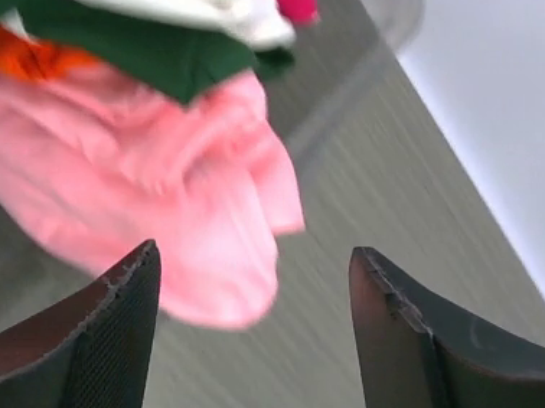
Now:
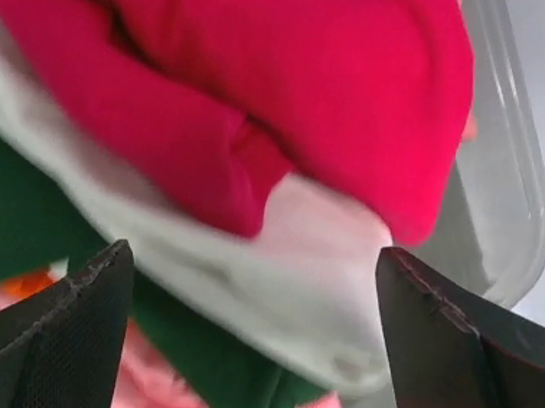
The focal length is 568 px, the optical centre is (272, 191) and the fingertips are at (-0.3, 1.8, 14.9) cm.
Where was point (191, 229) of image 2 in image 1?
out of view
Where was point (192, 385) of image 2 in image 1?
[148, 84]
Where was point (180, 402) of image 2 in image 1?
[144, 113]
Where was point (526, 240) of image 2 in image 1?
out of view
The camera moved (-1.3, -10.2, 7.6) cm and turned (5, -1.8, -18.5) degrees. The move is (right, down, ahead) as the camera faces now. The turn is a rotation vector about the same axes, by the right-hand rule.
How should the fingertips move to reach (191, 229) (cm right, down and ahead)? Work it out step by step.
Match in image 1: out of view, so can't triangulate
Estimated depth ≈ 15.9 cm
Right of the camera = (x - centre x) * depth / focal length = (191 - 272) * 15.9 / 568 = -2.3 cm
Down from the camera = (y - centre y) * depth / focal length = (229 - 191) * 15.9 / 568 = 1.1 cm
From the fingertips = (right, down, depth) - fingertips = (-2.3, 1.1, 15.9) - (-0.3, 1.8, 14.9) = (-2.0, -0.7, 1.0) cm
Would the fingertips close on that exact spot? maybe
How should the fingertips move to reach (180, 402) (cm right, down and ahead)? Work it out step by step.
Match in image 1: (144, 113)
Lens distortion: small
Corrected for the turn = (144, 113) rotated by (-5, 1.8, 18.5) degrees = (187, 129)
Parallax in y = 129 - 402 = -273 px
Pixels from centre = 129 - 191 = -62 px
Depth = (focal length * move down - pixels from centre * move ahead) / parallax = (568 * (-10.2) - (-62) * 7.6) / (-273) = (-5793.6 - (-471.2)) / (-273) = -5322.4 / (-273) = 19.5 cm
Right of the camera = (x - centre x) * depth / focal length = (180 - 272) * 19.5 / 568 = -3.2 cm
Down from the camera = (y - centre y) * depth / focal length = (402 - 191) * 19.5 / 568 = 7.2 cm
From the fingertips = (right, down, depth) - fingertips = (-3.2, 7.2, 19.5) - (-0.3, 1.8, 14.9) = (-2.9, 5.4, 4.6) cm
Would the fingertips close on that exact spot? no
